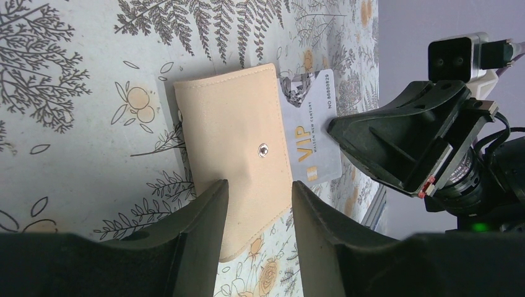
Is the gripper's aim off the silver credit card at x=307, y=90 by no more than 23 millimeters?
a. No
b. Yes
a. No
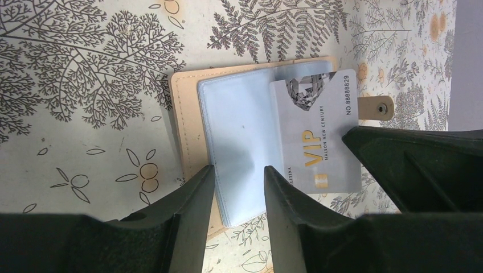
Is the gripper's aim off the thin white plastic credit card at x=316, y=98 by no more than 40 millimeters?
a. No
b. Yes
a. No
